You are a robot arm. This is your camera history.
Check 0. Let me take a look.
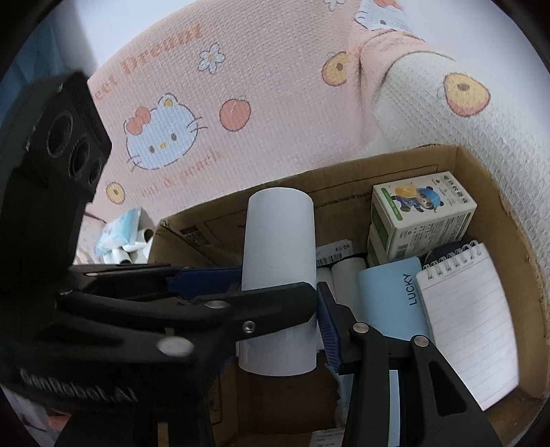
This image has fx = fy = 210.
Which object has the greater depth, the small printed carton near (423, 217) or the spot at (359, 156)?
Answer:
spot at (359, 156)
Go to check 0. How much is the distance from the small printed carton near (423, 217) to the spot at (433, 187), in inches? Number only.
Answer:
1.4
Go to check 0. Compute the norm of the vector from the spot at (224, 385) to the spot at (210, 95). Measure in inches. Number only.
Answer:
18.2
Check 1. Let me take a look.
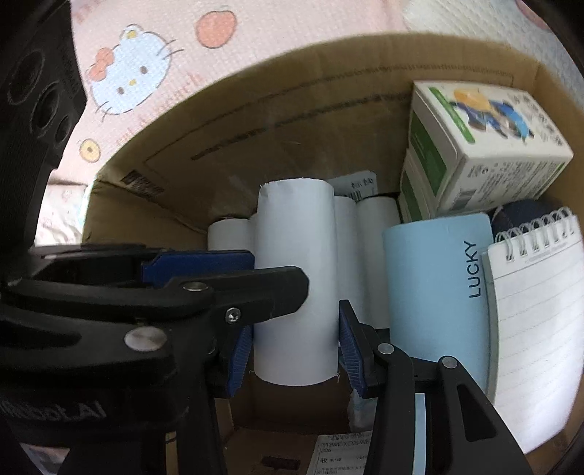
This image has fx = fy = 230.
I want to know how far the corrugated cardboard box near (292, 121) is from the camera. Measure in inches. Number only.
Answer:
4.8
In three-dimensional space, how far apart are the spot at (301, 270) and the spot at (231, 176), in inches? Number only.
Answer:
4.3
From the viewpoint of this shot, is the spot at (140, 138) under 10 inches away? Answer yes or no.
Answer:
yes
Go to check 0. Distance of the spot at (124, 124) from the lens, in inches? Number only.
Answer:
12.9
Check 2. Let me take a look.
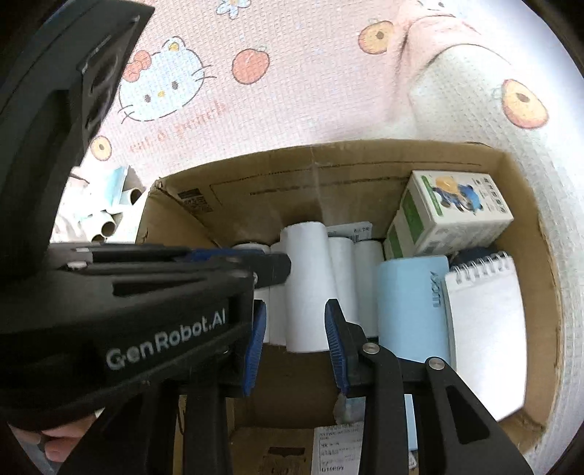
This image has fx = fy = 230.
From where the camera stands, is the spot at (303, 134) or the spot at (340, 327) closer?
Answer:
spot at (340, 327)
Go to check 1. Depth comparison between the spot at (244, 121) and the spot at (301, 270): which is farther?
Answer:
spot at (244, 121)
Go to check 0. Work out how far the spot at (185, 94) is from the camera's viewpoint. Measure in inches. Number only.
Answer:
12.9
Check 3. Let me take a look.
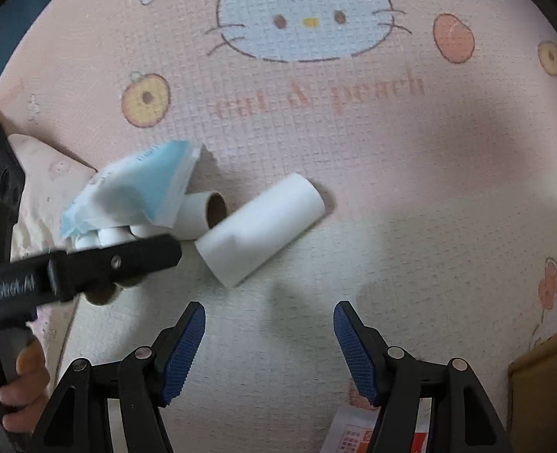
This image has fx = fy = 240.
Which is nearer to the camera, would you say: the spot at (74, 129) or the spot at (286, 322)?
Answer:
spot at (286, 322)
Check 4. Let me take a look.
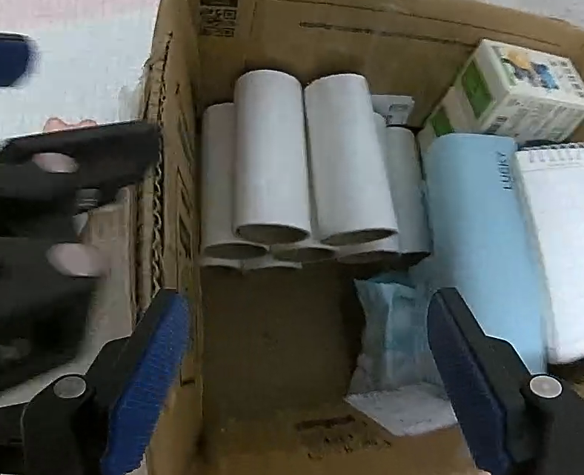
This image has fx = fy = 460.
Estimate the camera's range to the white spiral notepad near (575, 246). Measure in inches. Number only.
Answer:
9.1
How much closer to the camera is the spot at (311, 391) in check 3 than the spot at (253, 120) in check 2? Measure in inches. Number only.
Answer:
9.4
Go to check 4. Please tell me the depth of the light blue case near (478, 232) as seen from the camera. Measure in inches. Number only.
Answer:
9.7
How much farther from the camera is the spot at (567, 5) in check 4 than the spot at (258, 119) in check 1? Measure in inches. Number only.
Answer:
6.4
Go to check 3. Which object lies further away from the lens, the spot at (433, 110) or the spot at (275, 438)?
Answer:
spot at (433, 110)
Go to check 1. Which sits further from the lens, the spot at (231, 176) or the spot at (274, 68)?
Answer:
spot at (231, 176)
